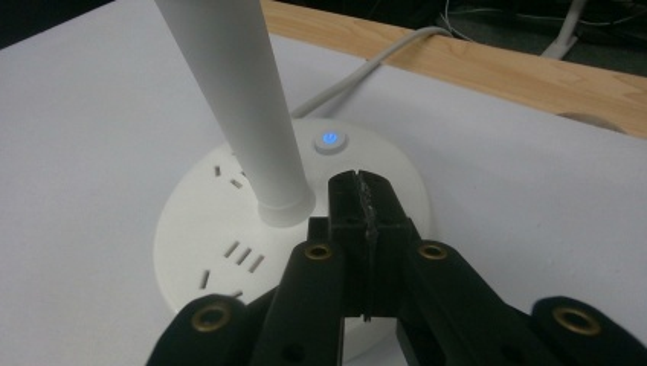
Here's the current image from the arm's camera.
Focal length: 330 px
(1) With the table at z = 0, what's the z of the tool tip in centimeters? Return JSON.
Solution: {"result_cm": 4.9}
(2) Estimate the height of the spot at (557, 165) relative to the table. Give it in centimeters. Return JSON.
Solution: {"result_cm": 0.0}
